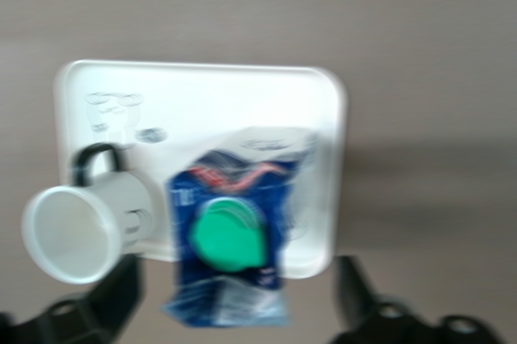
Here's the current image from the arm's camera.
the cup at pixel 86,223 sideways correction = left: 17.8 cm
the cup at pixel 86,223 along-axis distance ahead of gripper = 18.7 cm
